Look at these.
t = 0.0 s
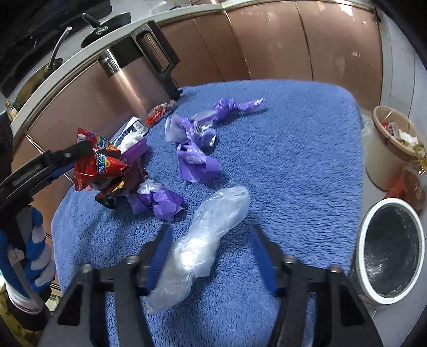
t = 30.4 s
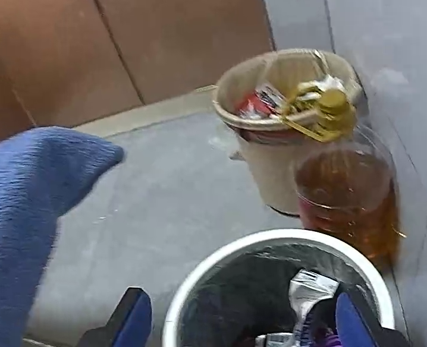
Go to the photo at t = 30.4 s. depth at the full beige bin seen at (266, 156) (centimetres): 66.3
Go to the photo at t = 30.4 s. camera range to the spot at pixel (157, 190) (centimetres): 99.8
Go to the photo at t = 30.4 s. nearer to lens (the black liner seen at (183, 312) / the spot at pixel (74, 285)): black liner seen at (183, 312)
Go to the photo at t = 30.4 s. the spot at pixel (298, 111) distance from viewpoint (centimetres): 50.0
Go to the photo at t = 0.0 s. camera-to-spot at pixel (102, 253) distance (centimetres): 17.7
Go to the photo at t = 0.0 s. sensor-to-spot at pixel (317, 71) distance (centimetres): 62.3
